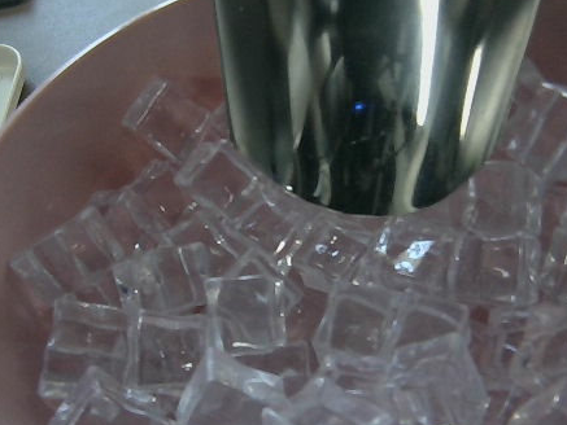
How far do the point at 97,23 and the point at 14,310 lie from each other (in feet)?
0.883

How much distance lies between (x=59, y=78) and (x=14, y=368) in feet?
0.321

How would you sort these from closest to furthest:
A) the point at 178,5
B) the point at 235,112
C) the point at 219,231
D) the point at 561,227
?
the point at 235,112 → the point at 561,227 → the point at 219,231 → the point at 178,5

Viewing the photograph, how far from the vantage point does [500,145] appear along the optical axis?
0.197 meters

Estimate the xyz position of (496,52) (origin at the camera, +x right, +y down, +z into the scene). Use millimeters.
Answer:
(39, -29, 114)

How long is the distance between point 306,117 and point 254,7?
0.024 m

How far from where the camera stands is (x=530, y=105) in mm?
194

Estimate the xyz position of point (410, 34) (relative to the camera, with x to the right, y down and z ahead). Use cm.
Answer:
(2.2, -3.1, 10.8)

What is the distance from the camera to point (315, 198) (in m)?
0.137

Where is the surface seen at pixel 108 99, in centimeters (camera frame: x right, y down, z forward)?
(-6.4, -4.1, 21.9)

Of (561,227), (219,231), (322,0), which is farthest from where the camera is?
(219,231)

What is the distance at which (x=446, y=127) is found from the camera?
123 millimetres

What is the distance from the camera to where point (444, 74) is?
11.4cm

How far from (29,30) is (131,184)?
0.253m

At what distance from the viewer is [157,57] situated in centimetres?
22.4

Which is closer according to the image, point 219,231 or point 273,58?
point 273,58

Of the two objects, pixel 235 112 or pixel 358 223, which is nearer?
pixel 235 112

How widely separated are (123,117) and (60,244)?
0.175 ft

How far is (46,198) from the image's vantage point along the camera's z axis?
0.679ft

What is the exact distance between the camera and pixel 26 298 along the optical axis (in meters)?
0.195

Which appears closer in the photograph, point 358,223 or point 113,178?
point 358,223

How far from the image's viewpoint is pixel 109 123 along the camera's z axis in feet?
0.723

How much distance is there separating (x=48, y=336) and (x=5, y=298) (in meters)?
0.019
